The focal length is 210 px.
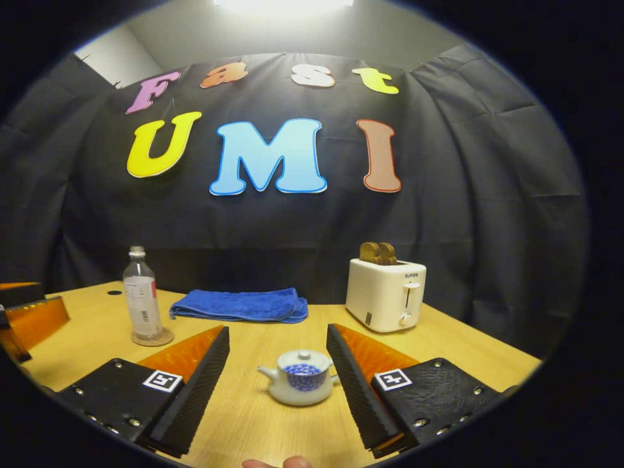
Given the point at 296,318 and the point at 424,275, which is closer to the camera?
the point at 424,275

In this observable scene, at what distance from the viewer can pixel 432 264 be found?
0.585m

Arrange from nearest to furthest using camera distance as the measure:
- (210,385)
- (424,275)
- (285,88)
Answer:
(210,385)
(424,275)
(285,88)

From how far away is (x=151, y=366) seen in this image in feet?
0.181

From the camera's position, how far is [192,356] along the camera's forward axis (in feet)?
0.254

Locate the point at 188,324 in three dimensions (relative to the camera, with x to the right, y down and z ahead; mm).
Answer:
(-249, 216, 336)

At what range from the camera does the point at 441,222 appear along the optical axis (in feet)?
1.938

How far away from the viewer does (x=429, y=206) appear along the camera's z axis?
0.607m

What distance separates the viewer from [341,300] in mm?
569

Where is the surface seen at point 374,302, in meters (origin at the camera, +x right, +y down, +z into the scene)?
(0.128, 0.151, 0.381)

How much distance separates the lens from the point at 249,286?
21.43 inches

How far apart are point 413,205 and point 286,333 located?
556 millimetres

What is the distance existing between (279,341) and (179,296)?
14.56 inches

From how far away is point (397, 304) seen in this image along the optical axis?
353 mm

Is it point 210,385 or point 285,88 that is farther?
point 285,88

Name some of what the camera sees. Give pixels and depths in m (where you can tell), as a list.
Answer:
- bottle [142, 303]: 0.219 m
- folded blue towel [240, 303]: 0.444 m
- wooden table [264, 422]
- white toaster [385, 294]: 0.363 m
- small white teapot [301, 377]: 0.157 m

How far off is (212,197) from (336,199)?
1.147ft

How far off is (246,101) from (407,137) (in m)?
0.591
